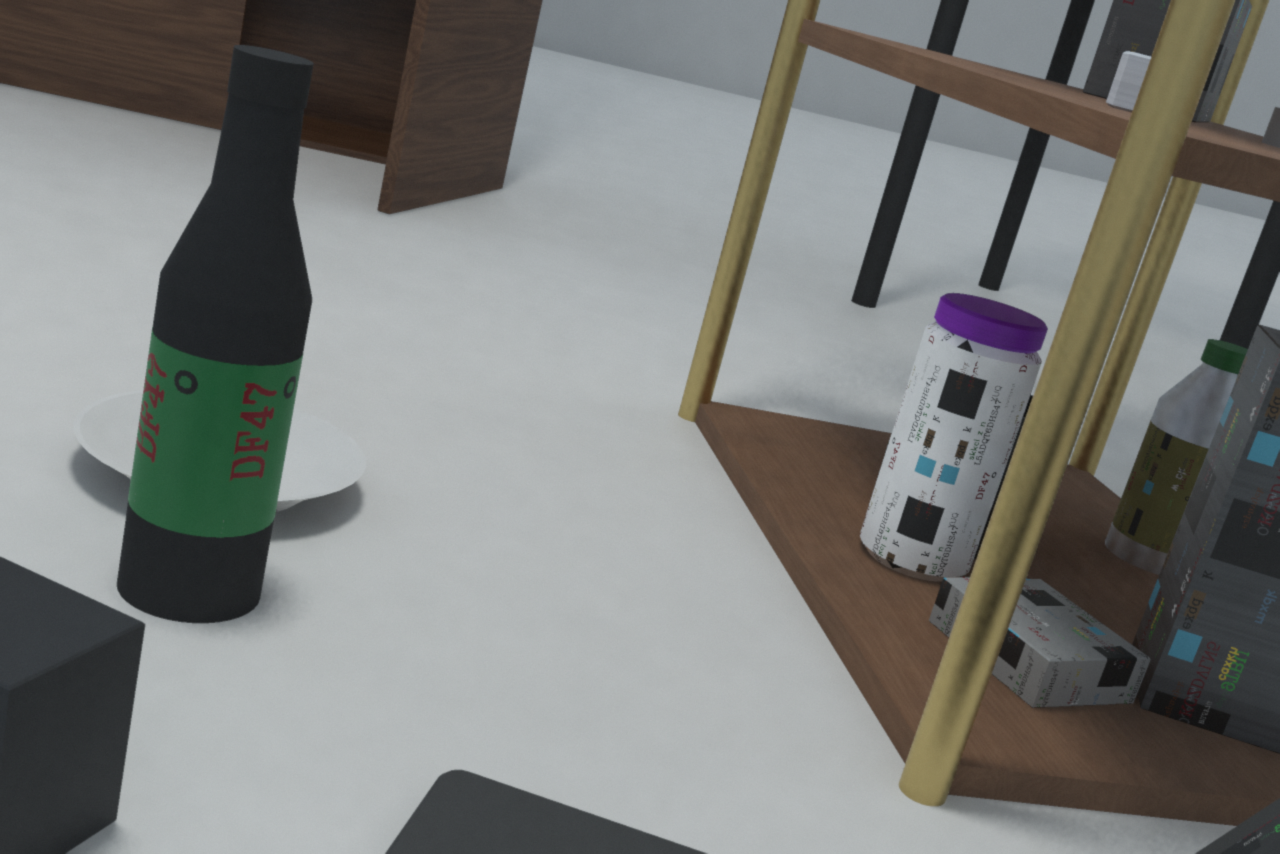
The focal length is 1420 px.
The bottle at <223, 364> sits 55.3 centimetres from the camera.
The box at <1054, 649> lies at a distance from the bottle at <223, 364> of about 40.2 centimetres.
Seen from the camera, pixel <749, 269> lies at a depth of 160.3 centimetres.
